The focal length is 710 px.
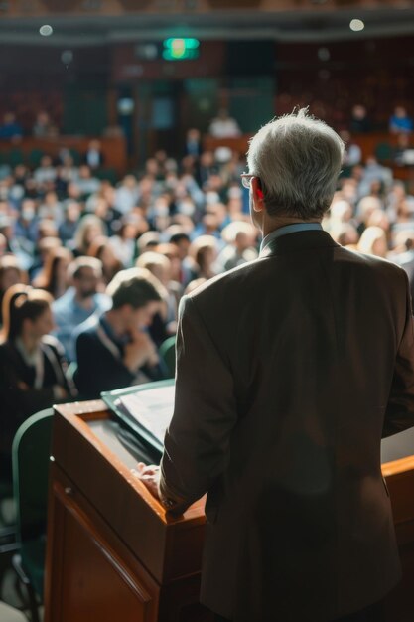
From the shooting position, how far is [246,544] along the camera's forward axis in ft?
4.04

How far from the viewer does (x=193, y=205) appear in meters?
9.30

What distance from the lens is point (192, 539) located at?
1.30m

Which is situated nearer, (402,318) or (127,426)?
(402,318)

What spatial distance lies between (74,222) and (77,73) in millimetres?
9658

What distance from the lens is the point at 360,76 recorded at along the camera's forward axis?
16297mm

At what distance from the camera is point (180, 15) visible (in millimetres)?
13164

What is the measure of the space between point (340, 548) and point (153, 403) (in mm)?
523

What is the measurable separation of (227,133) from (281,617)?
12.9 meters

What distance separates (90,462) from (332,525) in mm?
524

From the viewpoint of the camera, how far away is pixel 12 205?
9602 mm

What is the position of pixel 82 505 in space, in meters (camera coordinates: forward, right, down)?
(1.56, -0.27, 0.42)

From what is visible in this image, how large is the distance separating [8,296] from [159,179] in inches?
332

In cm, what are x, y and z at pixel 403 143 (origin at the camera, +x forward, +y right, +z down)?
(1271, 350, -297)

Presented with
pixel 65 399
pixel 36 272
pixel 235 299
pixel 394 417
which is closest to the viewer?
pixel 235 299

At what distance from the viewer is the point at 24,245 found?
7.81m

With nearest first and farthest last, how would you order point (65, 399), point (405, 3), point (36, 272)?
point (65, 399), point (36, 272), point (405, 3)

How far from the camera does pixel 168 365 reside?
3.63 m

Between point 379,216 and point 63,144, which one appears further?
point 63,144

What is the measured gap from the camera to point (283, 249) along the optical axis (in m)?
1.21

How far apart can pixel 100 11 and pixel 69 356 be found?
34.1ft

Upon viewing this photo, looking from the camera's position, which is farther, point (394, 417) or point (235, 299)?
point (394, 417)

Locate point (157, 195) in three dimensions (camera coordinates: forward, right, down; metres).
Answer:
(10.42, -0.72, -1.69)
